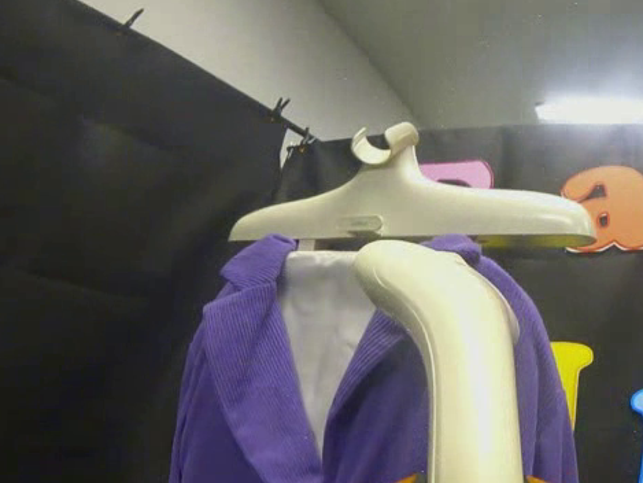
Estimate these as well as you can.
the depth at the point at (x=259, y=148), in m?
1.324m
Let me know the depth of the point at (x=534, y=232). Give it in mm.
341mm
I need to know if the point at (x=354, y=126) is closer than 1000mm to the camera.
nope
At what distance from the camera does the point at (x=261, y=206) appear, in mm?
1257mm
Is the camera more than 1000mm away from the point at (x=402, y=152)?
nope
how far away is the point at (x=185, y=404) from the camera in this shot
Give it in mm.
414mm
